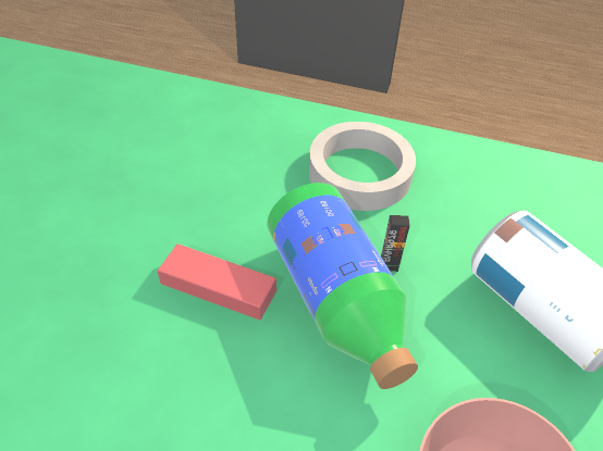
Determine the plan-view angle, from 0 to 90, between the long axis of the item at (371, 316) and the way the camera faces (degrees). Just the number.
25
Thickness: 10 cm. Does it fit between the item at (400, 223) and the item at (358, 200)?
no
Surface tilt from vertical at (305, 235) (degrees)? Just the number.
54
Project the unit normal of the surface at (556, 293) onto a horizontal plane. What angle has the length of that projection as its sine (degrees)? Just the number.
47
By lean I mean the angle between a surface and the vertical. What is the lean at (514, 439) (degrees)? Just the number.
23
